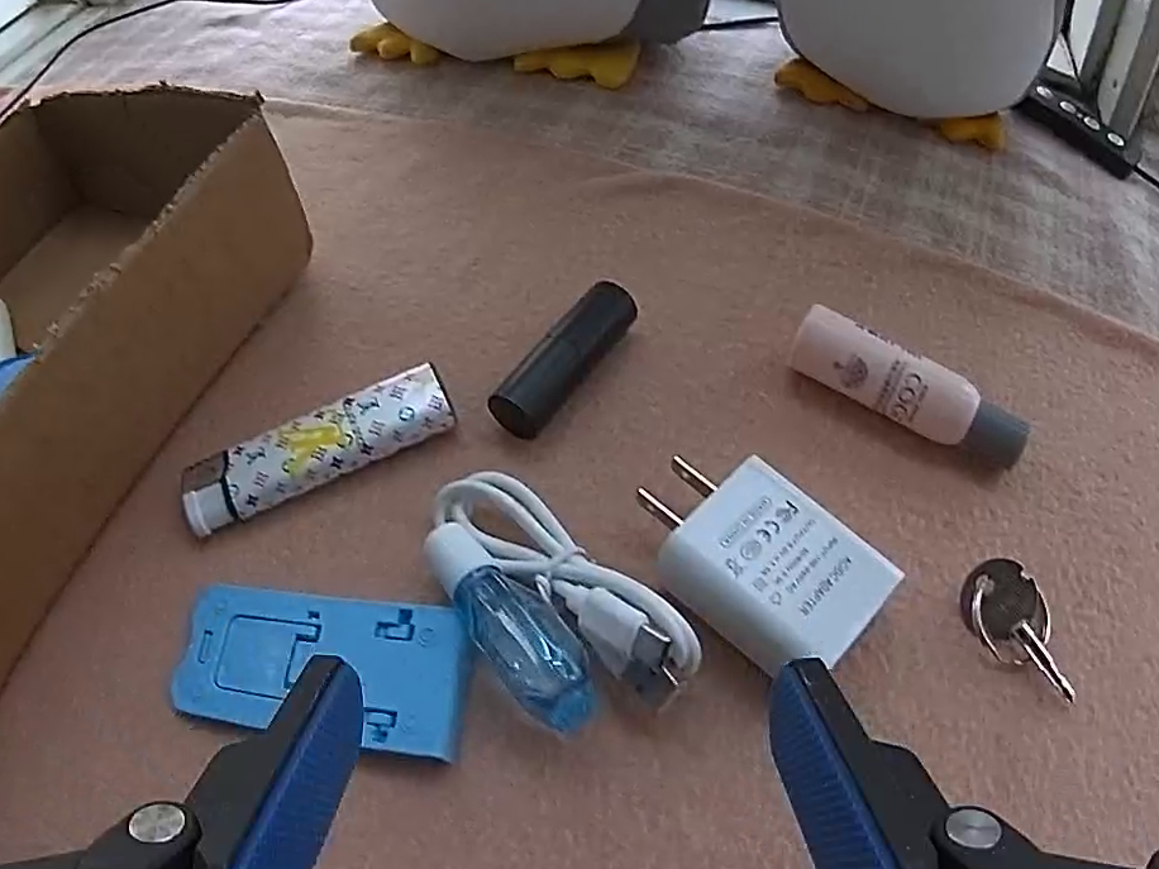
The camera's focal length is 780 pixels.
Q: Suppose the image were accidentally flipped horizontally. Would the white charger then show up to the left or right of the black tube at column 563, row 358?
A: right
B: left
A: B
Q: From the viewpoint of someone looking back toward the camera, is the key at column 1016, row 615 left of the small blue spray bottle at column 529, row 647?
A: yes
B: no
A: A
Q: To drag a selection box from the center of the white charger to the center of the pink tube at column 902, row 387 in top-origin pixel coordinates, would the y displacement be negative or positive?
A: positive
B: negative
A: B
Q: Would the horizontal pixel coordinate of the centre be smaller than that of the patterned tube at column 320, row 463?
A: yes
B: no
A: B
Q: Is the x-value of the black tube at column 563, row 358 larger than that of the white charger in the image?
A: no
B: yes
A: A
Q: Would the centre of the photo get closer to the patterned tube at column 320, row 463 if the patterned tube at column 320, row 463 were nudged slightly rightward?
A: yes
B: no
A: A
